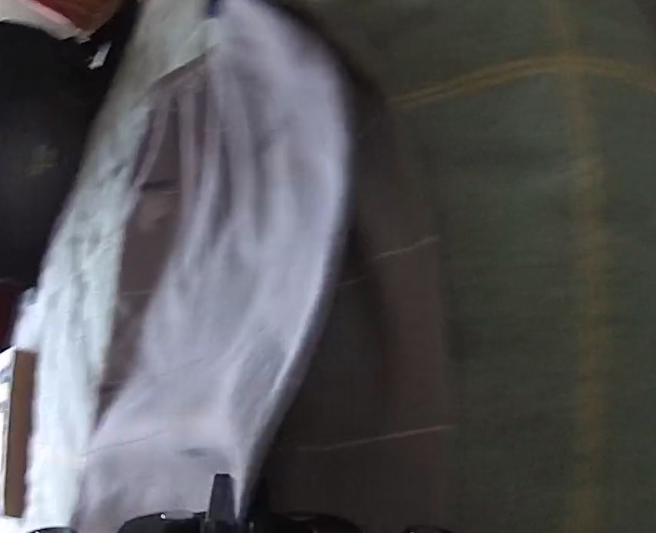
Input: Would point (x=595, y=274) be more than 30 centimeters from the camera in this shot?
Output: No.
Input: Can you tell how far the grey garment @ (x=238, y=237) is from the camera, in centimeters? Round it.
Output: 22 centimeters or so.
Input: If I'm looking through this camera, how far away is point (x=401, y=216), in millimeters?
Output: That's 171 millimeters.
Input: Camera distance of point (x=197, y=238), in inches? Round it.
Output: That's 10 inches.
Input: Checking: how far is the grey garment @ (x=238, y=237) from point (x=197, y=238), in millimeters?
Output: I get 34 millimeters.
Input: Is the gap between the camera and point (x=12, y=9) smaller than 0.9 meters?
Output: No.
